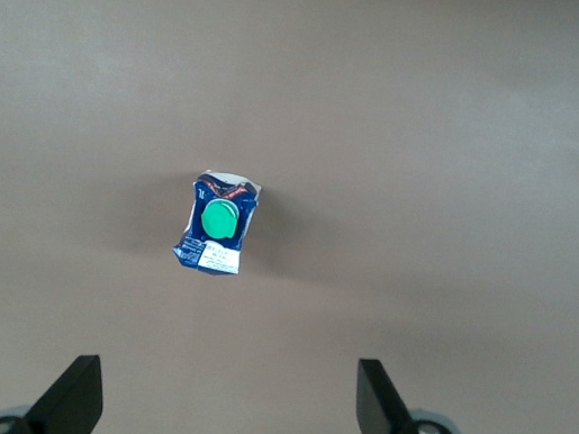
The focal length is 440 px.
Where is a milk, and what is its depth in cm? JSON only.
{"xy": [217, 226], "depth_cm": 38.2}
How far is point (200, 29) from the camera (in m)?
0.544
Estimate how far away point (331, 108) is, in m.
0.558
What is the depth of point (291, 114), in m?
0.559
